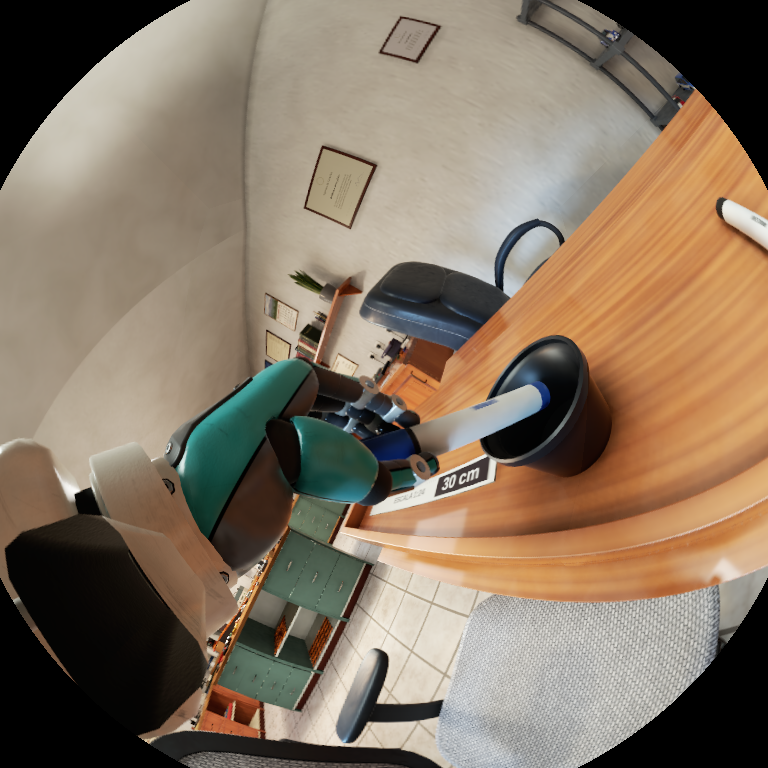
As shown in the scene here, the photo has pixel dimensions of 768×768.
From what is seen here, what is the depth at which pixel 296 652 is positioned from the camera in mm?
1409

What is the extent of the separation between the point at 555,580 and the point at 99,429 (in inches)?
99.83

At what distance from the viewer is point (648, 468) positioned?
0.077m

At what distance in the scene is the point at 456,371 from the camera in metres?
0.653

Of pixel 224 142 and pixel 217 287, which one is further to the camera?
pixel 217 287

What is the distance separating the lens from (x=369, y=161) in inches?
46.87

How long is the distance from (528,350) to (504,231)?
5.115ft

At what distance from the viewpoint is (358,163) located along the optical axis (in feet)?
3.958

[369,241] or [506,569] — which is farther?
[369,241]

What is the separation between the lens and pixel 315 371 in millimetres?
90

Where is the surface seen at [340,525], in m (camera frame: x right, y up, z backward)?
(-0.696, -2.263, -3.686)

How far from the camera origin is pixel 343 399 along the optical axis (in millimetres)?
101

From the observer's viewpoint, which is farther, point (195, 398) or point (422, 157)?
point (195, 398)

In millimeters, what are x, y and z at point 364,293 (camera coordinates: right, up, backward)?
(-159, 740, -2029)

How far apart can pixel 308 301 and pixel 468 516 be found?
2427mm

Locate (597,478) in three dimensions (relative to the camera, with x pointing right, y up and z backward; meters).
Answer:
(0.124, -0.055, -0.108)

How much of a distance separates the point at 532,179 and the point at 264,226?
2.044 metres

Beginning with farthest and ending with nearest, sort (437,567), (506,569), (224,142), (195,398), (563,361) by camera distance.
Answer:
(195,398) → (224,142) → (437,567) → (506,569) → (563,361)

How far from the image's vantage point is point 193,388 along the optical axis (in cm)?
242.6

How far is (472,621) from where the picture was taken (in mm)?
393

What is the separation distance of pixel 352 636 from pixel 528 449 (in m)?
2.375

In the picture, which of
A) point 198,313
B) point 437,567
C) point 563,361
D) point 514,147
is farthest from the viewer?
point 198,313

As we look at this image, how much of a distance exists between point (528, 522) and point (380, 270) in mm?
1926
